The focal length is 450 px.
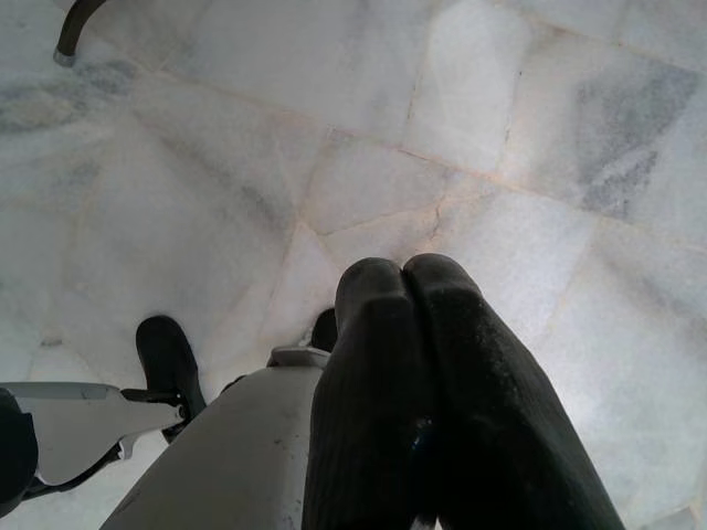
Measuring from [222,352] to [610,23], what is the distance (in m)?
0.719

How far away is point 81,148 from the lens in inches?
24.69

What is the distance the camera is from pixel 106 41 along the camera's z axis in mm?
625

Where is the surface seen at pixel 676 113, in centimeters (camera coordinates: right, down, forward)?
(45.8, -20.9, 62.8)

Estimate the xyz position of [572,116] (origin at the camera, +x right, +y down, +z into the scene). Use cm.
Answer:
(31.2, -20.5, 62.9)

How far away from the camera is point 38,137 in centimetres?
62.7

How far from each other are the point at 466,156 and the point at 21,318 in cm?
66.6

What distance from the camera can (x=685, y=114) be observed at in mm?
629

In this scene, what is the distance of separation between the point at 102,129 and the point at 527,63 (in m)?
0.608

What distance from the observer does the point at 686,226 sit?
63.4 centimetres

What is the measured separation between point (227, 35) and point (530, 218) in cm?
50.0

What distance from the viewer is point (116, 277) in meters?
0.626

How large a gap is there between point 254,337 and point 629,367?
1.749ft

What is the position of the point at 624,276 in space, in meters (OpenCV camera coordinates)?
(0.388, 0.022, 0.633)

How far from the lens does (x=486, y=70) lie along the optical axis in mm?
629

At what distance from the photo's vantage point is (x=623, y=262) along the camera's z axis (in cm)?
63.3

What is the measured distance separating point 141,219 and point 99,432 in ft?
1.047

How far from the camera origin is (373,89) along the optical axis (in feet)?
2.058
